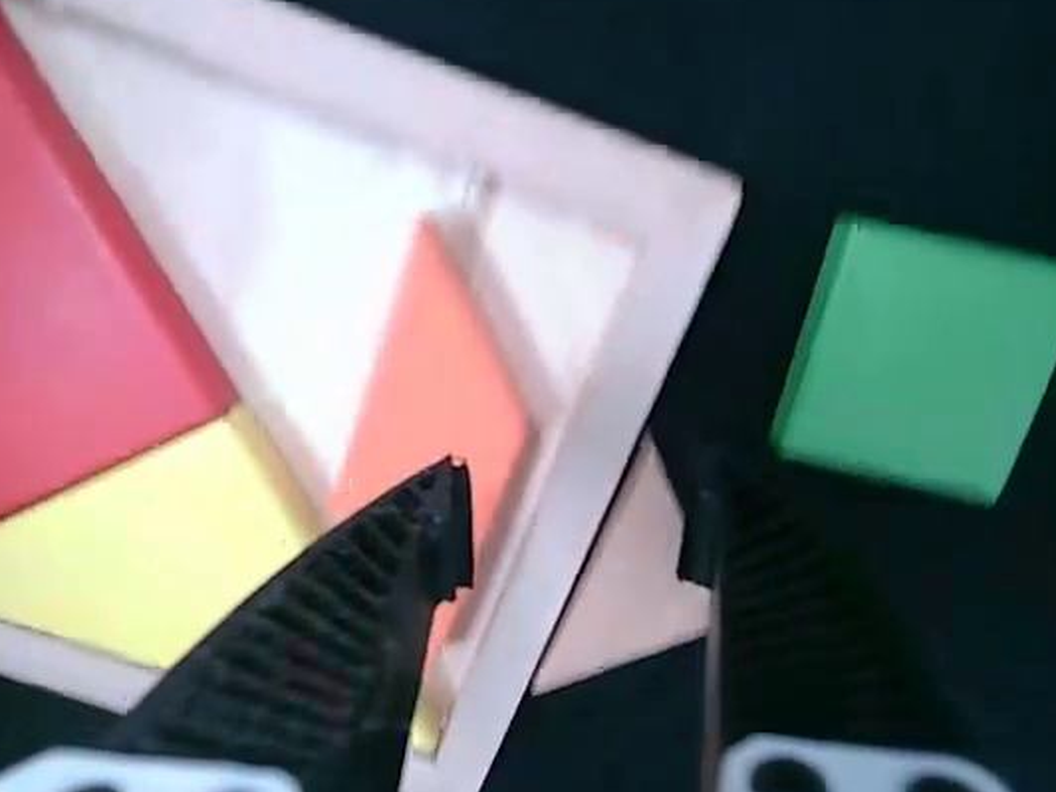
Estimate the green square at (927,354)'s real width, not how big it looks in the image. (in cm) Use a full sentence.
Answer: From the image, the width of the green square at (927,354) is estimated at 3.7 cm.
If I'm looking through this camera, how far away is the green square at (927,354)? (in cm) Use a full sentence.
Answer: Relative to the camera, the green square at (927,354) sits at a depth of 13.5 cm.
